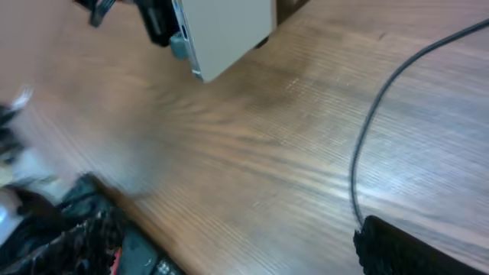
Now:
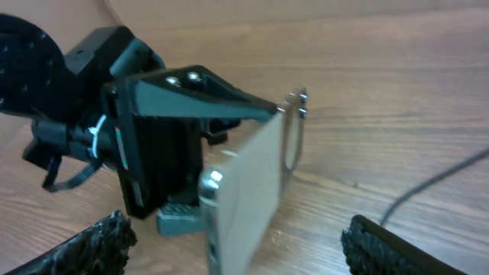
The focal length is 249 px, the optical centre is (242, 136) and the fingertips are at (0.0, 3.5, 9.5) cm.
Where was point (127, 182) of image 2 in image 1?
[145, 10]
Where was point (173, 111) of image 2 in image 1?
out of view
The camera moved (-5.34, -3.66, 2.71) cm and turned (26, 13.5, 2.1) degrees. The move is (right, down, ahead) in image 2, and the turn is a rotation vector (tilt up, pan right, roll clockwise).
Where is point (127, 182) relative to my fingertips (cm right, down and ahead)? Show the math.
Match in image 1: (145, 10)
Lens distortion: small
With the camera's turn undone = (145, 10) rotated by (-26, -13.5, -2.1) degrees = (82, 130)
Shift in y = 130 - 182 = -52 px
Pixels from centre = 130 - 136 = -6 px
Depth = (focal length · move down - pixels from centre · move ahead) / shift = (249 · (-3.66) - (-6) · 2.71) / (-52) = (-911.34 - (-16.26)) / (-52) = -895.08 / (-52) = 17.2 cm
Right of the camera = (x - centre x) · depth / focal length = (127 - 242) · 17.2 / 249 = -7.9 cm
Down from the camera = (y - centre y) · depth / focal length = (182 - 136) · 17.2 / 249 = 3.2 cm
Offset = (right, down, depth) - fingertips = (-7.9, 3.2, 17.2) - (0.0, 3.5, 9.5) = (-7.9, -0.3, 7.7) cm
Between the fingers? no
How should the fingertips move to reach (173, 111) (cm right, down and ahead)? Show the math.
Match in image 1: out of view, so can't triangulate
Depth by eye ≈ 13.5 cm
Right of the camera = (x - centre x) · depth / focal length = (173 - 242) · 13.5 / 249 = -3.7 cm
Down from the camera = (y - centre y) · depth / focal length = (111 - 136) · 13.5 / 249 = -1.4 cm
Offset = (right, down, depth) - fingertips = (-3.7, -1.4, 13.5) - (0.0, 3.5, 9.5) = (-3.7, -4.9, 4.0) cm
Between the fingers? no
